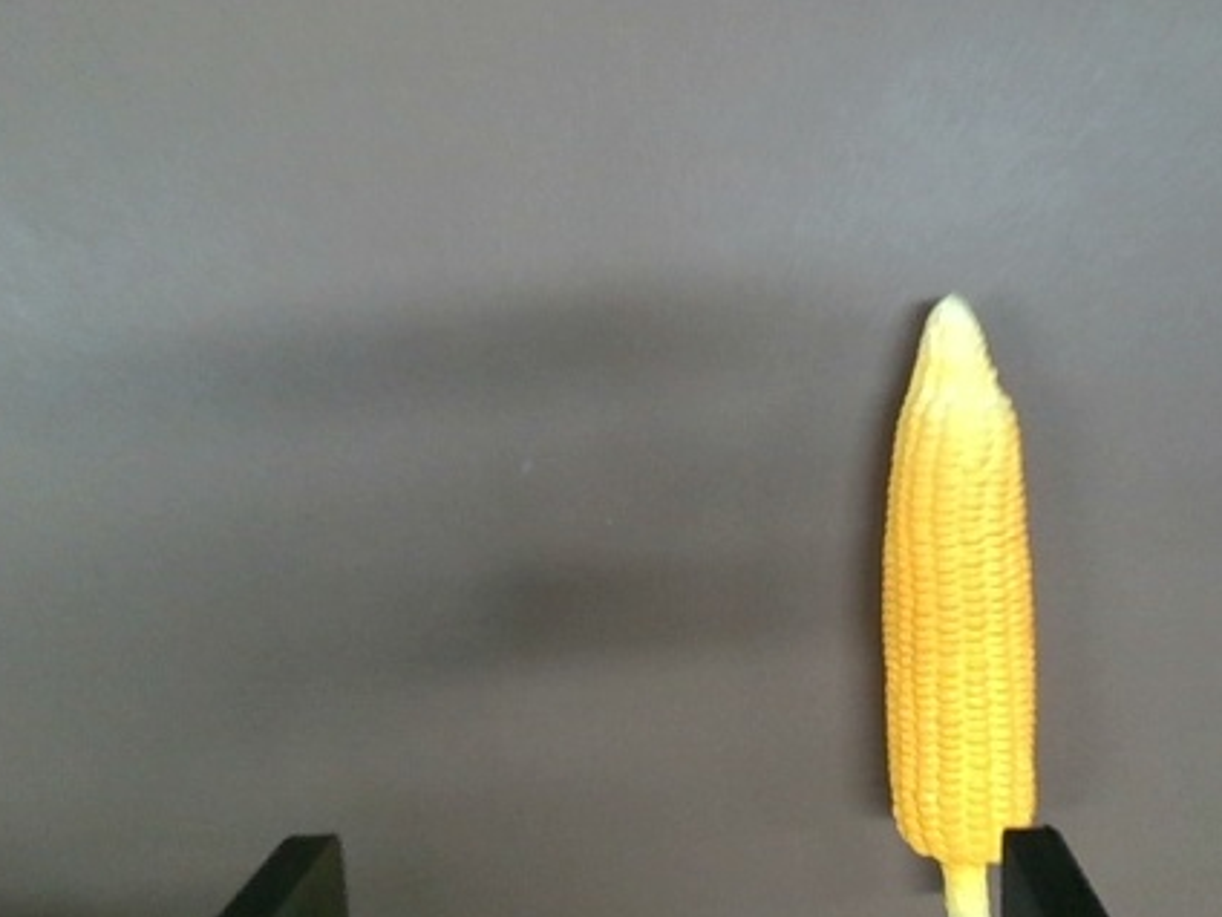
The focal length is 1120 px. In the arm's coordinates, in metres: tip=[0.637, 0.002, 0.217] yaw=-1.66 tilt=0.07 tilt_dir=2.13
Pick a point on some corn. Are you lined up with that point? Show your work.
Corn: pixel (958, 555)
Spot straight below the gripper: (751, 509)
Gap right in the picture ≈ 0.065 m
Gap up in the picture ≈ -0.005 m
Picture right, in the arm's axes = (cos(yaw), sin(yaw)) = (cos(-1.66), sin(-1.66)) = (-0.089, -0.996)
Picture up, in the arm's axes = (-sin(yaw), cos(yaw)) = (0.996, -0.089)
Move = gap right · picture right + gap up · picture up = 0.065 · (-0.089, -0.996) + (-0.005) · (0.996, -0.089) = (-0.011, -0.064) m
Goal = tip + move = (0.637, 0.002) + (-0.011, -0.064) = (0.626, -0.062) m
Length of the move = √((-0.011)² + (-0.064)²) = 0.065 m
Lined up (within 0.02 m)? 0.065 ≥ 0.02, so no
